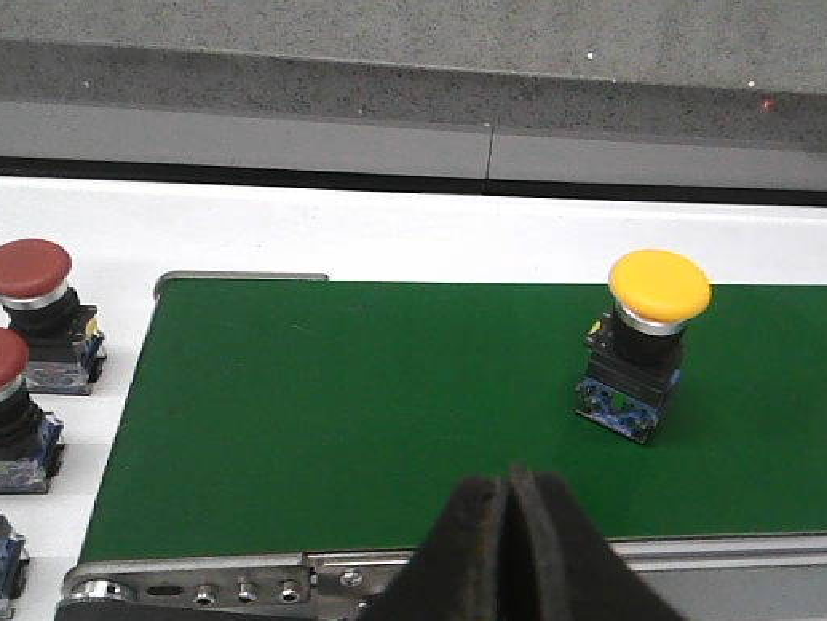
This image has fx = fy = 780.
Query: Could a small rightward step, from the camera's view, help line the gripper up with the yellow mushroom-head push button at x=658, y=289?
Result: Yes.
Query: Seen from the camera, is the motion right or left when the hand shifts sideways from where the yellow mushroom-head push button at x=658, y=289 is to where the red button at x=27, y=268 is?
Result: Left.
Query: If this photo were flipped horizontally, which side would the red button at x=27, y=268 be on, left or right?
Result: Right.
